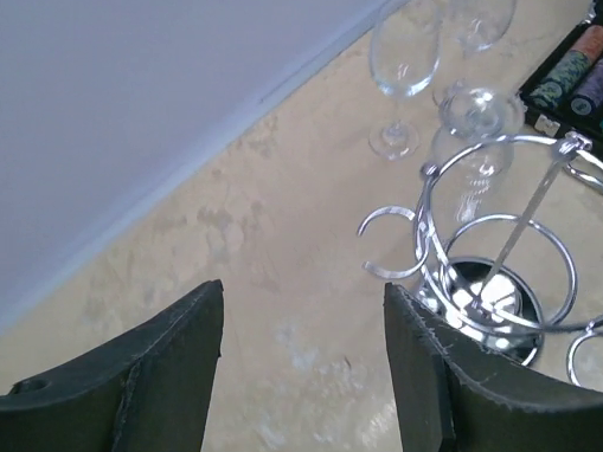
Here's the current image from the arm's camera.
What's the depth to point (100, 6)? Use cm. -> The camera is 44.7 cm from point (100, 6).
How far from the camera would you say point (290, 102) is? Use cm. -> I'd estimate 68.1 cm.
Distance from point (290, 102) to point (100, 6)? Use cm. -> Looks like 29.5 cm.
